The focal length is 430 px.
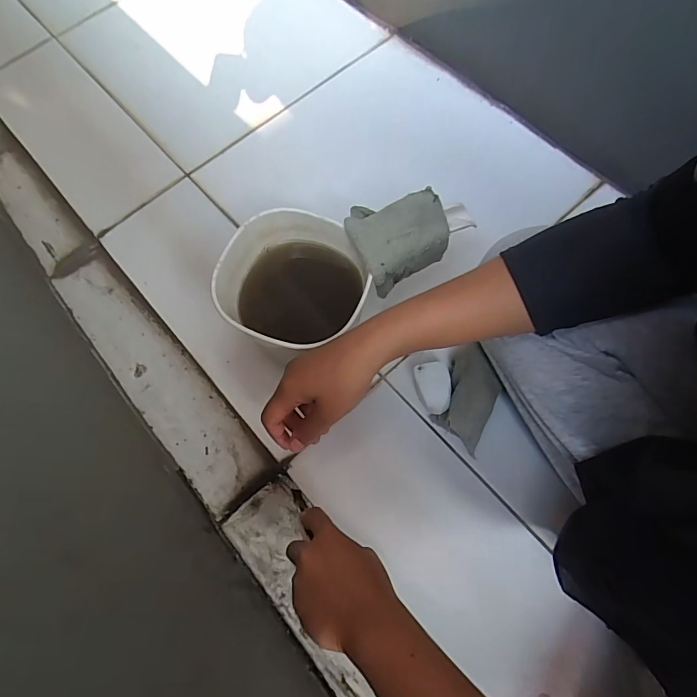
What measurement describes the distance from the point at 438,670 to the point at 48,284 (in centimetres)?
61.4

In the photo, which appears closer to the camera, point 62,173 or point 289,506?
point 289,506

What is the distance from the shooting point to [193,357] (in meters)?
0.52

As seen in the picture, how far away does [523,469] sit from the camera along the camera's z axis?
1.458 ft

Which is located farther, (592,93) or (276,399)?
(592,93)

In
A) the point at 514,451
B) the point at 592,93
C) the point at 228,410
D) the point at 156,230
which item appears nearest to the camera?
the point at 514,451

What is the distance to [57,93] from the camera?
649mm

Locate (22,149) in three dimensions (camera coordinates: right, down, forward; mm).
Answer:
(-482, -295, 641)

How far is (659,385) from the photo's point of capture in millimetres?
328

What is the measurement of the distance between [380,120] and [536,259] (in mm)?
428

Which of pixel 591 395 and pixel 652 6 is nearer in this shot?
pixel 591 395

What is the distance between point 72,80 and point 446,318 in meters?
0.70

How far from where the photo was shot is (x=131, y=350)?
536 millimetres

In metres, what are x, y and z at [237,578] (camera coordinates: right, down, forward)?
(-0.108, 0.224, 0.421)

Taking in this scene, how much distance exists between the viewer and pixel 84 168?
0.61 metres

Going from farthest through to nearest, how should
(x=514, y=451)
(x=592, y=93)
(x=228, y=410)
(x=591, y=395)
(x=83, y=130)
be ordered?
(x=592, y=93)
(x=83, y=130)
(x=228, y=410)
(x=514, y=451)
(x=591, y=395)

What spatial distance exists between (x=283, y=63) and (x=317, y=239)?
1.411 ft

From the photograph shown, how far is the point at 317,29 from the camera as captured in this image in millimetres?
684

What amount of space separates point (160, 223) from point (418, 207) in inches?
13.86

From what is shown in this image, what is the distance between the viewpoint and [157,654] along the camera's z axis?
35.9 cm

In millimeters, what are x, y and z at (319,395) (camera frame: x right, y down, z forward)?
(-24, 39, 354)

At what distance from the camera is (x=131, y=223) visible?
22.78 inches

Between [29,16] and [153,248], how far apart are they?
540 mm
